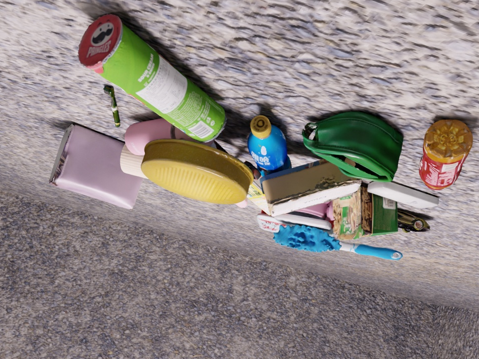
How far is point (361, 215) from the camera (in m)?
0.934
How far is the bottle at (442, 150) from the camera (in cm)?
66.5
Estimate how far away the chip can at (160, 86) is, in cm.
63.3
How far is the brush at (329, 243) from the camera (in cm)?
112.4
